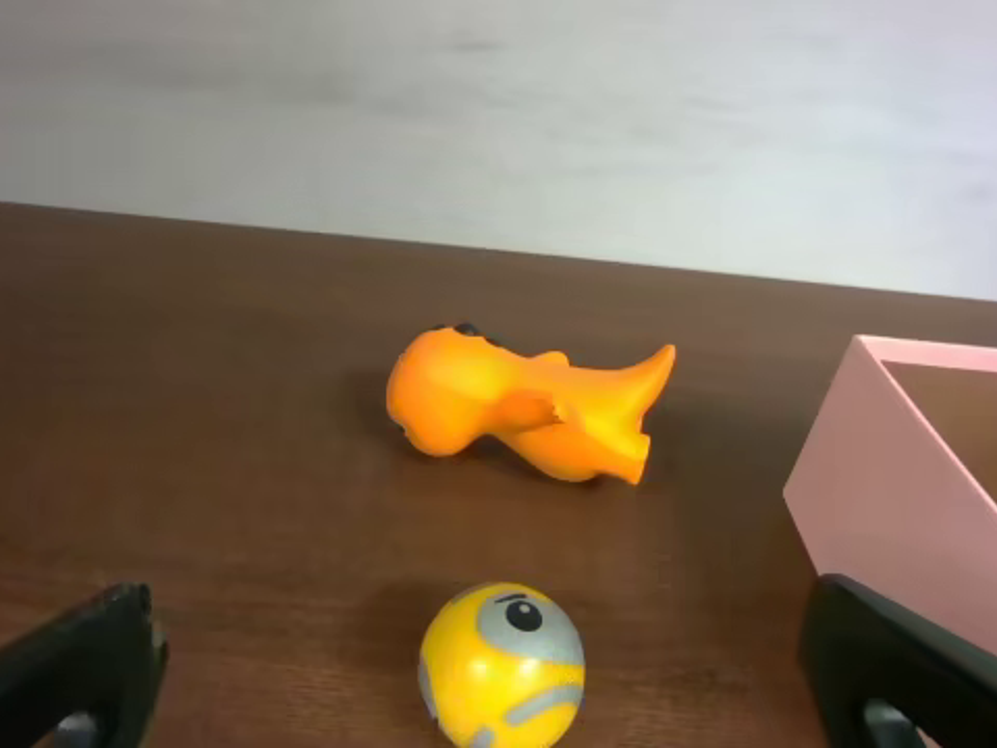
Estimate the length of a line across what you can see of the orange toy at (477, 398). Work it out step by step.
Physical size: about 13.0 cm
Opposite edges: (387, 389), (643, 415)
Size in the image = sqrt((643 - 387)^2 + (415 - 389)^2) = 257 px
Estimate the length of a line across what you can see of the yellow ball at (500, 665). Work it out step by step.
Physical size: about 5.5 cm
Opposite edges: (420, 665), (582, 665)
Size in the image = 582 - 420 = 162 px
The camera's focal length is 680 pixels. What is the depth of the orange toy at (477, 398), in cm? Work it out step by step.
Distance from the camera = focal length * physical size / size in the image = 680 * 13.0 / 257 = 34.4 cm
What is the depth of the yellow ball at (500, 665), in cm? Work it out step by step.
Distance from the camera = focal length * physical size / size in the image = 680 * 5.5 / 162 = 23.1 cm
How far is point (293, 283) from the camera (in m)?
0.528
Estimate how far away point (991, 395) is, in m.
0.319
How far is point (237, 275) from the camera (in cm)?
53.0
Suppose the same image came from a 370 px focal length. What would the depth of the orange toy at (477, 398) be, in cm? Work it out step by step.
Distance from the camera = focal length * physical size / size in the image = 370 * 13.0 / 257 = 18.7 cm
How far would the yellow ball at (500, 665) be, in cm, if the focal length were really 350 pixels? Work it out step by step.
Distance from the camera = focal length * physical size / size in the image = 350 * 5.5 / 162 = 11.9 cm
